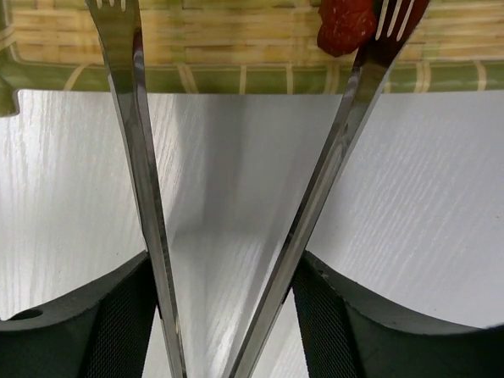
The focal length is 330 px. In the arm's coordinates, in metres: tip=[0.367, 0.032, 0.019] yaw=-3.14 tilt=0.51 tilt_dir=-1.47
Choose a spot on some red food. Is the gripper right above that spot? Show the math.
Red food: at (348, 20)
Spot straight below the gripper: (225, 246)
Gap right in the picture ≈ 0.038 m
Gap up in the picture ≈ 0.089 m
Picture right, in the arm's axes = (cos(yaw), sin(yaw)) = (cos(-3.14), sin(-3.14)) = (-1.000, -0.002)
Picture up, in the arm's axes = (-sin(yaw), cos(yaw)) = (0.002, -1.000)
Move = gap right × picture right + gap up × picture up = 0.038 × (-1.000, -0.002) + 0.089 × (0.002, -1.000) = (-0.038, -0.089) m
New position = tip + move = (0.367, 0.032) + (-0.038, -0.089) = (0.329, -0.057) m
Distance to move = √((-0.038)² + (-0.089)²) = 0.097 m
Lined up (within 0.02 m)? 0.097 ≥ 0.02, so no
